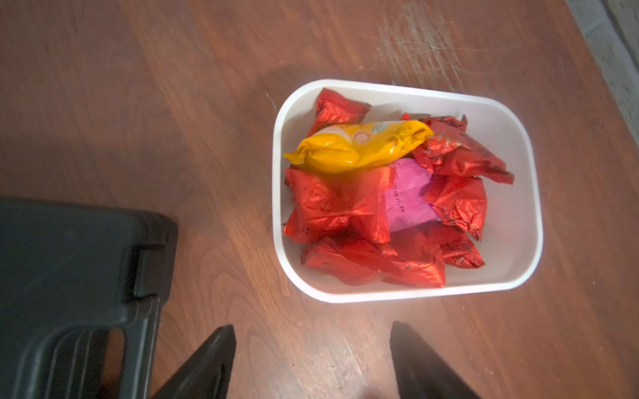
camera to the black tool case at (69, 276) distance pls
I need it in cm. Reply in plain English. 13.7 cm or so.
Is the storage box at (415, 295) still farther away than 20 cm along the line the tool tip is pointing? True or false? false
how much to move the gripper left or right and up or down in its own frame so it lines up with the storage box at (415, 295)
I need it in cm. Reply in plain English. The gripper should go 8.0 cm right and 5.1 cm down.
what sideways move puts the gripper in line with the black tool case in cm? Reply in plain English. Best guess: 15.1 cm left.
